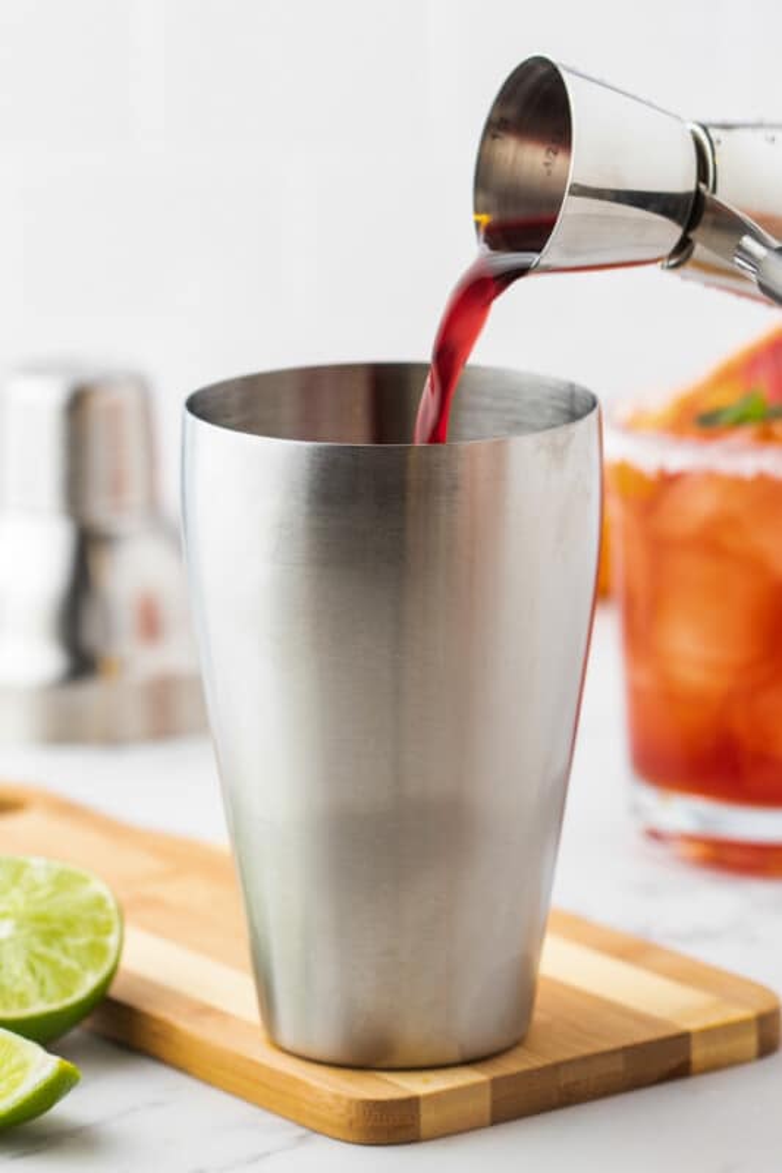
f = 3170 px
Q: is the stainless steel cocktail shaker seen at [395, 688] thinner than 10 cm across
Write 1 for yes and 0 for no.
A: 1
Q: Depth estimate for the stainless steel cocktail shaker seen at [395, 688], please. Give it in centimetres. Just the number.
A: 65.1
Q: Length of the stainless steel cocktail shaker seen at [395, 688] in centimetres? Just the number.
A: 14.6
